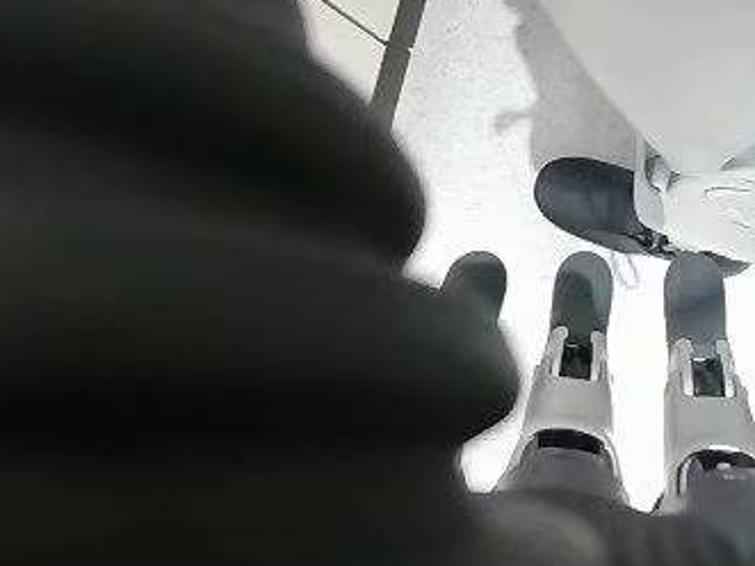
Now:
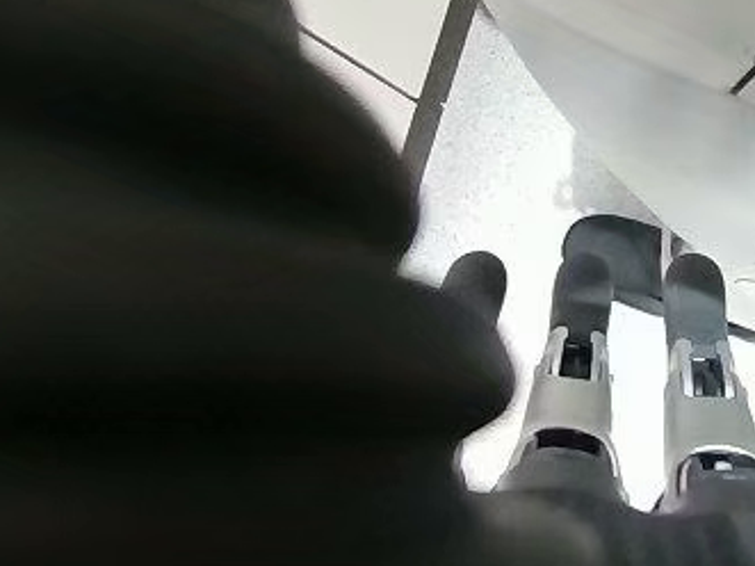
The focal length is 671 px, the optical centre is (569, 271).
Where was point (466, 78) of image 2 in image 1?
[433, 22]
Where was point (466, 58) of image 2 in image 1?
[432, 1]
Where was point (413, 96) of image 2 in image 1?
[383, 39]
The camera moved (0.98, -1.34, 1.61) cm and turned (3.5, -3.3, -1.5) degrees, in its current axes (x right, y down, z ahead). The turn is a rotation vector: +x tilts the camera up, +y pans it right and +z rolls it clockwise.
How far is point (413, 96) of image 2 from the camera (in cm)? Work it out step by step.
Same point in image 1: (383, 39)
Lens distortion: small
With the camera's turn undone = (383, 39) rotated by (-3.5, 3.3, 1.5) degrees = (432, 83)
Shift in x = 432 - 413 = 19 px
Pixels from centre = 432 - 569 = -137 px
Depth = (focal length · move right - pixels from centre · move ahead) / shift = (671 · 0.98 - (-137) · 1.61) / 19 = (657.58 - (-220.57)) / 19 = 878.15 / 19 = 46.2 cm
